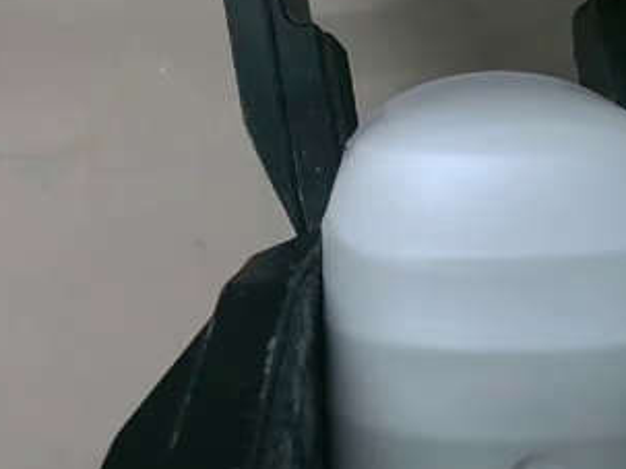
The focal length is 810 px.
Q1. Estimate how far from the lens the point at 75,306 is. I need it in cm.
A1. about 19.8 centimeters

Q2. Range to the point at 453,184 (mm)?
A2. about 77 millimeters

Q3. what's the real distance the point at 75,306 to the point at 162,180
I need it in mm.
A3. about 35 millimeters

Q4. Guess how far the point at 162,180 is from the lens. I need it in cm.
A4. about 19.0 centimeters

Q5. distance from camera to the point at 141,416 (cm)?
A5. about 6.9 centimeters

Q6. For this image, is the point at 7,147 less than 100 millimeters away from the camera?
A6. no

